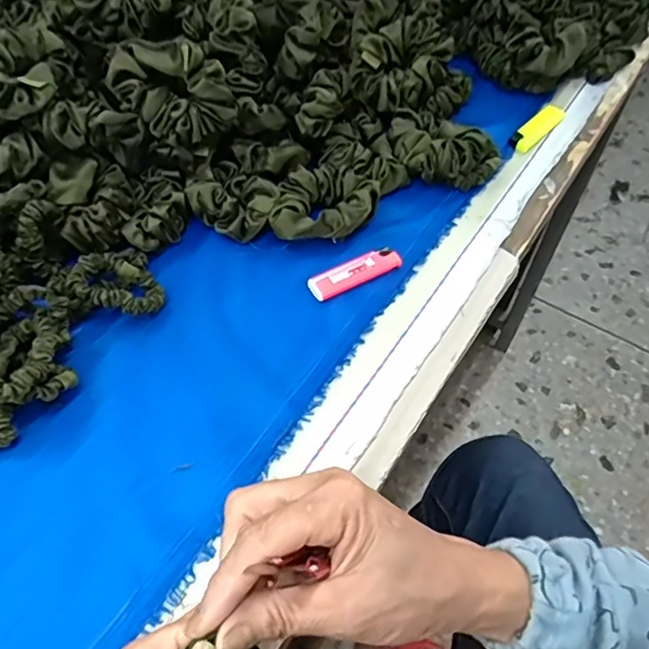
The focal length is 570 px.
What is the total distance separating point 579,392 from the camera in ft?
4.37

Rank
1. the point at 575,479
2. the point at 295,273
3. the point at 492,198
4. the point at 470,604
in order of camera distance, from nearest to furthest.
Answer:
1. the point at 470,604
2. the point at 295,273
3. the point at 492,198
4. the point at 575,479

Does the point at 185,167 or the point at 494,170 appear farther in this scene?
the point at 494,170

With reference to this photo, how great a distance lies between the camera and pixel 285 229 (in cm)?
49.3

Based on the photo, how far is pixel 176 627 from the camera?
0.24 metres

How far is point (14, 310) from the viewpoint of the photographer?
1.385 feet

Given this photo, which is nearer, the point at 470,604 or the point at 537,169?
the point at 470,604

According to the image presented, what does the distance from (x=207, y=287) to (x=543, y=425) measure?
101.5 centimetres

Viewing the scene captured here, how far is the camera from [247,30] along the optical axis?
52.5 cm

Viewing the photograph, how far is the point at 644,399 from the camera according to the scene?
1.34 metres

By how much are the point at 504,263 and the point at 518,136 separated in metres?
0.18

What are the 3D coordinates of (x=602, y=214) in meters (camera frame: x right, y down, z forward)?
(0.847, -0.334, 1.734)

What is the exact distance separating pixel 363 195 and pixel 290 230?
72mm

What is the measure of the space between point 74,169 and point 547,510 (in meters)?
0.55

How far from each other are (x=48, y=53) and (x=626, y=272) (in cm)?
155.0

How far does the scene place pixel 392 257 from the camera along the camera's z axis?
19.52 inches

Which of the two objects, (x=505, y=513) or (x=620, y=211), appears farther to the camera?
(x=620, y=211)

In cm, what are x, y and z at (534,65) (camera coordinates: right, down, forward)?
(22.6, -27.9, 61.1)

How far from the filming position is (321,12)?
55.0cm

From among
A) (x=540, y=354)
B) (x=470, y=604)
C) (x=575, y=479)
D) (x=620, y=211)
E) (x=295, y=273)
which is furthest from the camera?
(x=620, y=211)

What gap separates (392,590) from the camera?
0.24 metres

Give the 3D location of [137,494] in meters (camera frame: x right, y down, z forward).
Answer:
(-0.127, 0.115, 0.385)

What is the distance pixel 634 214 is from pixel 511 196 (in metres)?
1.44
